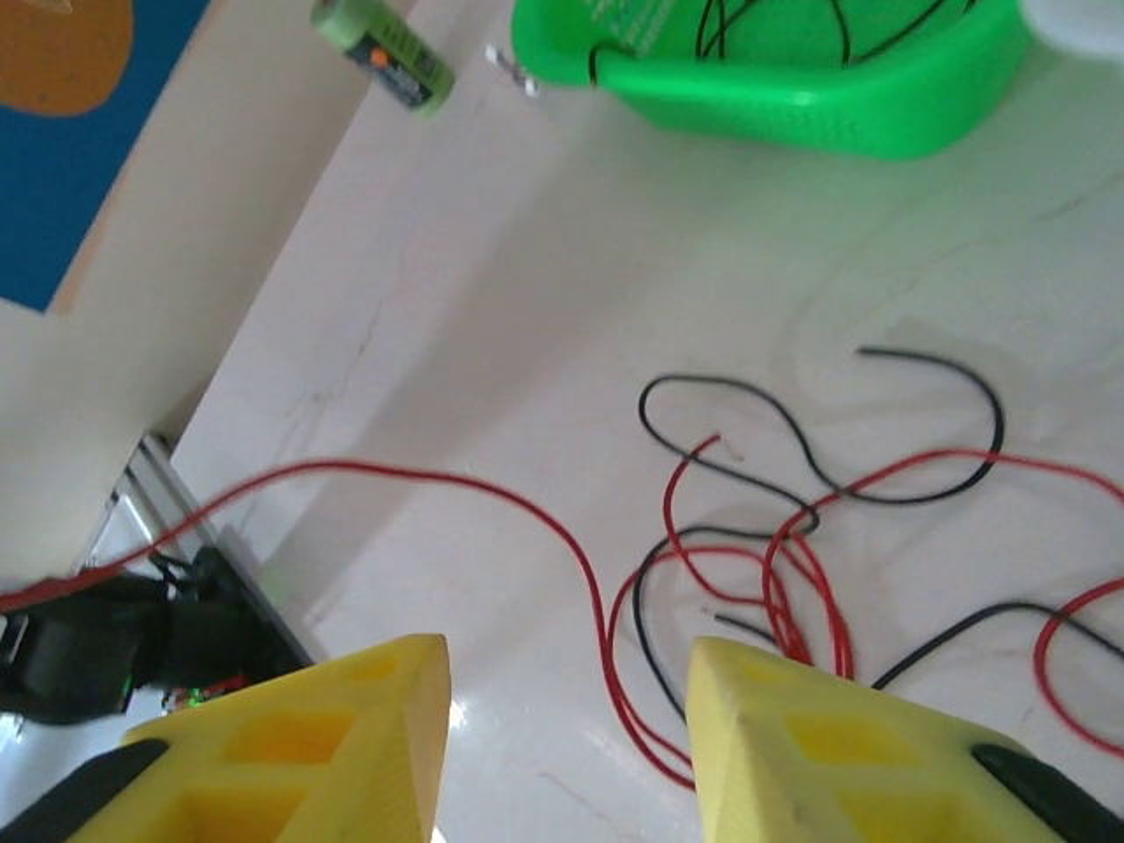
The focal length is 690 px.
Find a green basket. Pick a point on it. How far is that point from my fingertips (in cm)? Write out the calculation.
Where the fingertips would meet: at (568, 668), depth ≈ 9.4 cm
Green basket: at (782, 86), depth ≈ 25.7 cm
Forward = object depth − fingertip depth = 25.7 − 9.4 = 16.3 cm
Right of the fingertips ≈ 8.2 cm
Down from the fingertips ≈ -15.9 cm
Straight-line distance = √(forward² + right² + down²) = √(16.3² + 8.2² + (-15.9)²) = 24.2 cm
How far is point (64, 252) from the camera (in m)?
0.60
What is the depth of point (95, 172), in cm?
59.6
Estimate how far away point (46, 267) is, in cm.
59.8
